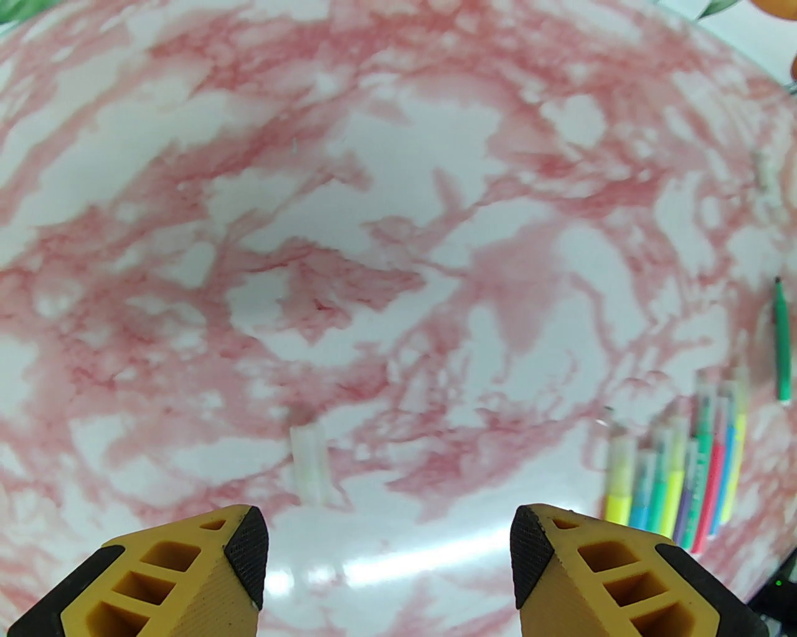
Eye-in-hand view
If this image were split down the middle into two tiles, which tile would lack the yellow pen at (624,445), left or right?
Left.
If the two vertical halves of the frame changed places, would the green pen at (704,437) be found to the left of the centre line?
Yes.
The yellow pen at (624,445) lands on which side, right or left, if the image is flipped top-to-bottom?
Right.
